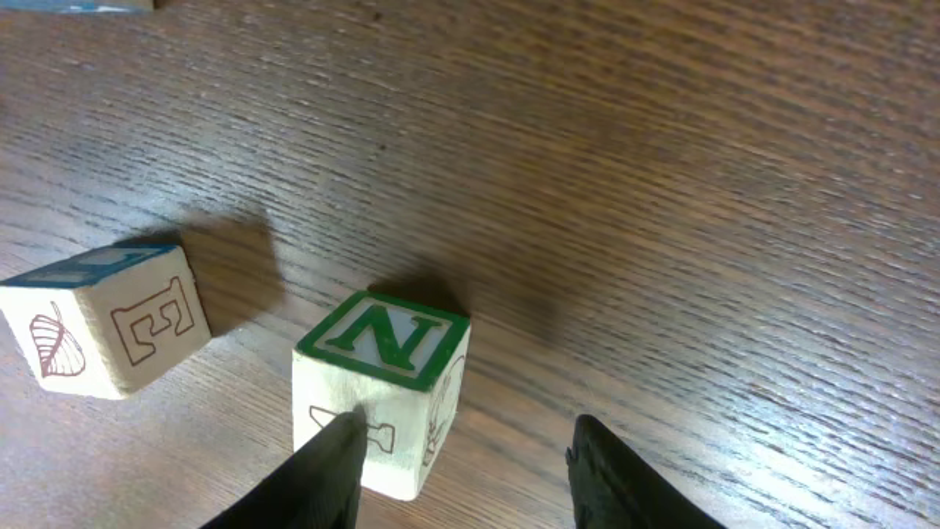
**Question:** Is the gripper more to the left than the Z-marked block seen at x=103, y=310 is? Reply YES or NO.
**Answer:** NO

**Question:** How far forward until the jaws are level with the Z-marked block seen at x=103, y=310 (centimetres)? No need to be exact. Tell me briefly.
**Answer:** Looks like 2 cm.

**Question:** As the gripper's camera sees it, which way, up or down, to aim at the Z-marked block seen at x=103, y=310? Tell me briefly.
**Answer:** Looks like up.

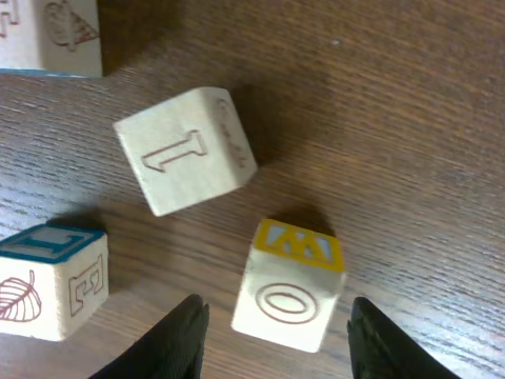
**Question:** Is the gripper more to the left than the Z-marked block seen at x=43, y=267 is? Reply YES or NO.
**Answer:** NO

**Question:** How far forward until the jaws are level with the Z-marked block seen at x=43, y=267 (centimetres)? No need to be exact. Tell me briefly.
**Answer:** Looks like 2 cm.

